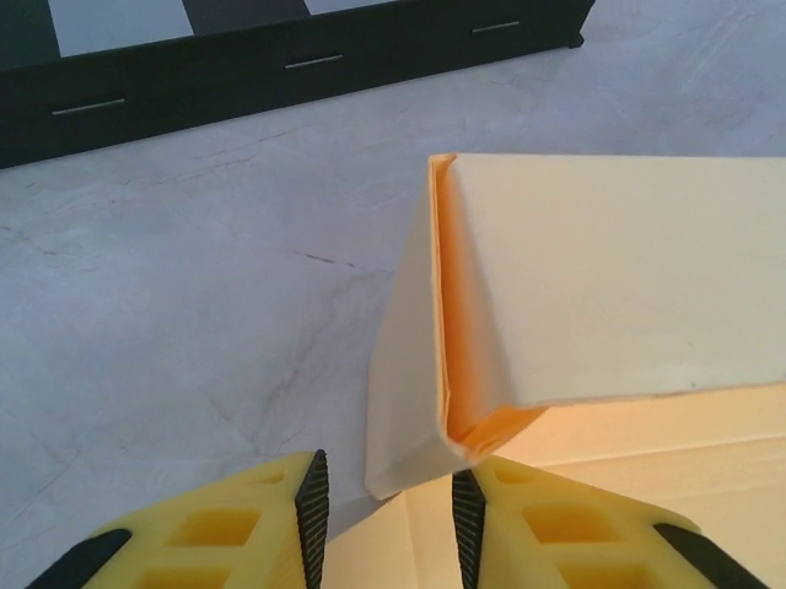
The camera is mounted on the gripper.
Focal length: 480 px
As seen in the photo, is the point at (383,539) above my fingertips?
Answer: no
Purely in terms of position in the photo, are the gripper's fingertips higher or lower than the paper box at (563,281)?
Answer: lower
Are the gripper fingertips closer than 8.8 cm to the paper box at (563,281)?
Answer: yes
